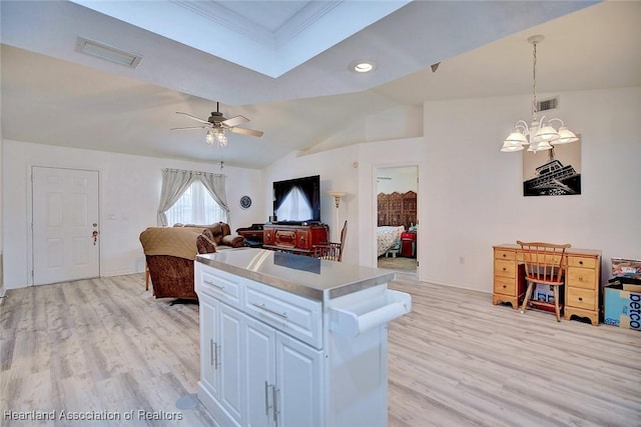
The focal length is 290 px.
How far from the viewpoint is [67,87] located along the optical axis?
12.1 feet

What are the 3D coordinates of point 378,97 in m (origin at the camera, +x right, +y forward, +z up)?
(1.03, 5.22, 2.07)

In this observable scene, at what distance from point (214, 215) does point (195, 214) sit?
48 cm

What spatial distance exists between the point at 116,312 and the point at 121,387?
1904 millimetres

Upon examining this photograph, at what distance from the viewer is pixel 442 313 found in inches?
141

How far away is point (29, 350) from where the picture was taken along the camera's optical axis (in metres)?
2.70

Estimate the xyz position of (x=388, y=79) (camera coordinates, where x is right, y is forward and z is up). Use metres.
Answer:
(0.52, 2.24, 1.03)

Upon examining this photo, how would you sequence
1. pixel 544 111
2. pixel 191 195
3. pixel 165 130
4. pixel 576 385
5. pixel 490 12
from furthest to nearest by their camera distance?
pixel 191 195
pixel 165 130
pixel 544 111
pixel 576 385
pixel 490 12

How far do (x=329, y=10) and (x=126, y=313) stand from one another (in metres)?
3.98

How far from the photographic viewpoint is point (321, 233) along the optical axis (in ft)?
20.1

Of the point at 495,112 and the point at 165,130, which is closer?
the point at 495,112

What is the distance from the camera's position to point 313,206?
6258mm

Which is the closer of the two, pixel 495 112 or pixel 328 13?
pixel 328 13

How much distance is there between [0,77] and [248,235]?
16.0ft

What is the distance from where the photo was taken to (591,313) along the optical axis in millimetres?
3242

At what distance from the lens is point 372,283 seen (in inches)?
52.8

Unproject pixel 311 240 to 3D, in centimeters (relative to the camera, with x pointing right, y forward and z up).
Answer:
(-17, 597, -55)

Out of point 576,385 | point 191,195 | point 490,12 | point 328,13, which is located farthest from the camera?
point 191,195

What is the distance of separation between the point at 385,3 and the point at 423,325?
2992 mm

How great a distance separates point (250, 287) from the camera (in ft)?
5.00

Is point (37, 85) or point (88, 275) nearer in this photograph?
point (37, 85)

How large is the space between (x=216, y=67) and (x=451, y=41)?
153 centimetres

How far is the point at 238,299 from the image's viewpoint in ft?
5.31
